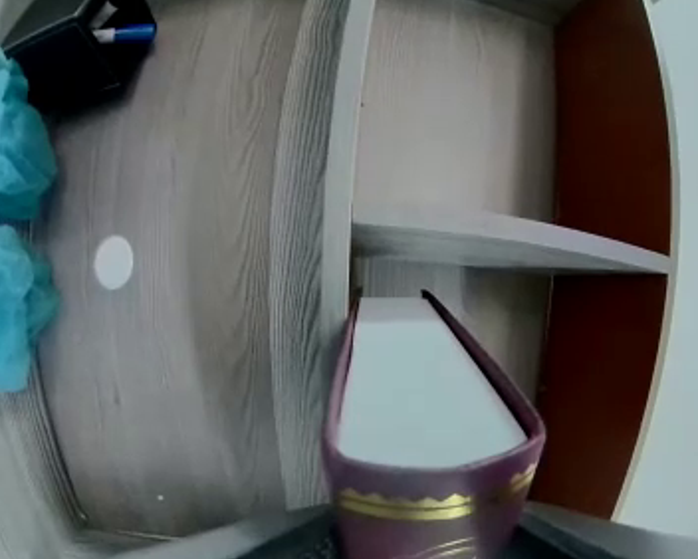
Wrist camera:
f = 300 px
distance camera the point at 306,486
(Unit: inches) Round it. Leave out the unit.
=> 9
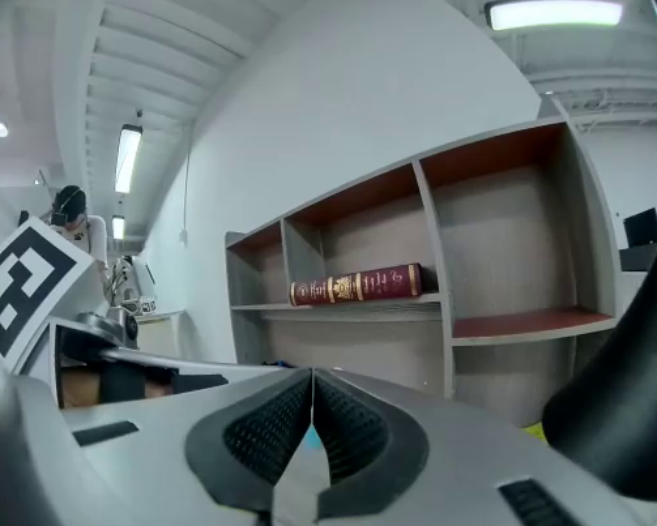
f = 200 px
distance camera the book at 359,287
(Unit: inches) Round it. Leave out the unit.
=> 11
